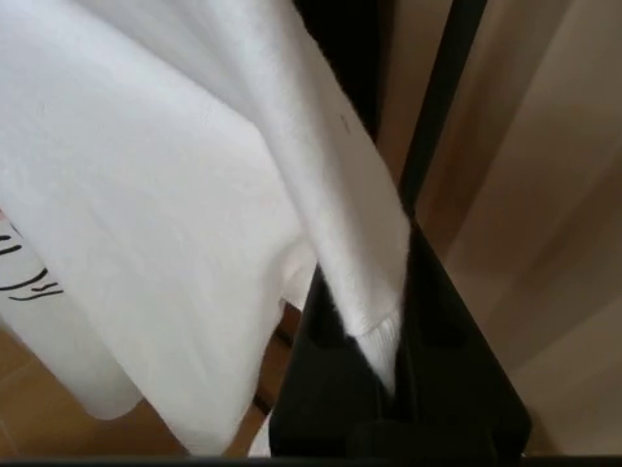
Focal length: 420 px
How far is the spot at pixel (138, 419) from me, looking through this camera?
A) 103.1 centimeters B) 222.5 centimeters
A)
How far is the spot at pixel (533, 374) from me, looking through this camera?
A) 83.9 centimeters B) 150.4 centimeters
A)
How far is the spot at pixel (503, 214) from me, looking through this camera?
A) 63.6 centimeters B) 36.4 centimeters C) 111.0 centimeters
A)
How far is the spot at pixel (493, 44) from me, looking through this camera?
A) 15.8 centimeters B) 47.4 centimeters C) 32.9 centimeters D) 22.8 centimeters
B)
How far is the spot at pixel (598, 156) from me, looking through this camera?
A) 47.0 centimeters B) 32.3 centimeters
A)
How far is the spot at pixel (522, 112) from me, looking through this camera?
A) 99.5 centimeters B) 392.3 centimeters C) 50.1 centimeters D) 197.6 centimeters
C)
